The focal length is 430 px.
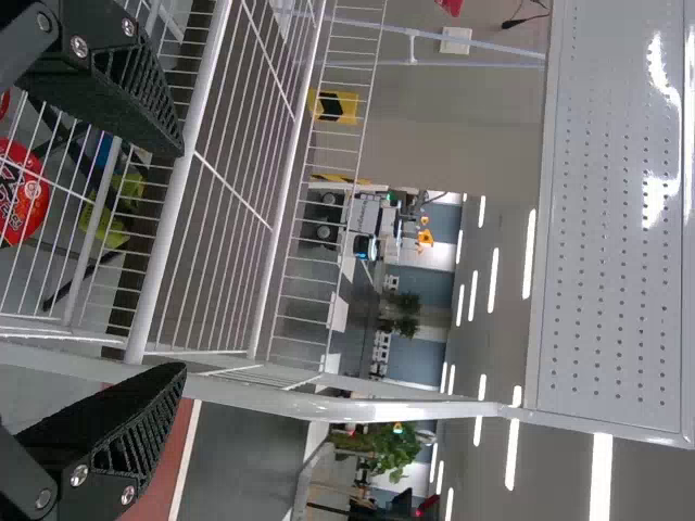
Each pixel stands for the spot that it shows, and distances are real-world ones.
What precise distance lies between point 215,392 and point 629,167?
571mm

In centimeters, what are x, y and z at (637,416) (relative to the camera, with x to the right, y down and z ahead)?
(33.5, 18.6, 49.7)

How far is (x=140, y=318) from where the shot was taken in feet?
1.01

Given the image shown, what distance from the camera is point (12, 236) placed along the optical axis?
1.791 feet

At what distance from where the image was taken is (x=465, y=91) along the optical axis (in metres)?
1.71

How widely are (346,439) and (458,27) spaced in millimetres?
7535

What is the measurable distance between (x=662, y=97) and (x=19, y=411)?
185.5 cm

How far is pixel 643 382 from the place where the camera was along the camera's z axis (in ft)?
1.65

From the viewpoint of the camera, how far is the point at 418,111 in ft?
5.63

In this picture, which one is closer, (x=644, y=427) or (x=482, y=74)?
(x=644, y=427)

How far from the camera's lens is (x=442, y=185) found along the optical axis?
235.8cm

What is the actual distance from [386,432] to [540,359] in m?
8.49

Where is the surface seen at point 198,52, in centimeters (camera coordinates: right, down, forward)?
(-24.3, -32.5, 66.9)

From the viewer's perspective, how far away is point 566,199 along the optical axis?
1.821 feet

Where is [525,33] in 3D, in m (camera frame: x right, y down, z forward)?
(0.706, -0.923, 1.736)

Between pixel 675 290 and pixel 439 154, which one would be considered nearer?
pixel 675 290

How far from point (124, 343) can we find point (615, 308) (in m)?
0.62

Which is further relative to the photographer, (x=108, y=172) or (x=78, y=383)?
(x=78, y=383)

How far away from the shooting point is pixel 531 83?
1.68 metres

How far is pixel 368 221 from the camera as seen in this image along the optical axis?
468.1cm

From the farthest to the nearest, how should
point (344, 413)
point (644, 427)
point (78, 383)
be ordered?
point (78, 383), point (644, 427), point (344, 413)

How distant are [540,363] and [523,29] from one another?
169.2cm

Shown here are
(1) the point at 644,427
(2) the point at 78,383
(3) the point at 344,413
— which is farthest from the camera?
(2) the point at 78,383
